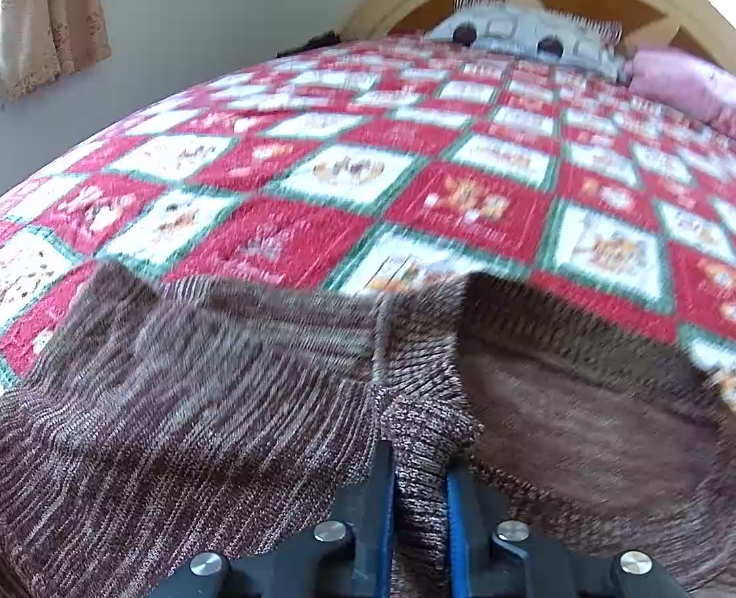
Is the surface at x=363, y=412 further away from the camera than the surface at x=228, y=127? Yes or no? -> No
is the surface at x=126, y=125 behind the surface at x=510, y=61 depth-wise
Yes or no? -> No
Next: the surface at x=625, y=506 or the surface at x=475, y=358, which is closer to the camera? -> The surface at x=625, y=506
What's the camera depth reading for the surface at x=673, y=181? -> 13.7 in
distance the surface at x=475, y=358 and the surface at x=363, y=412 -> 2.1 in
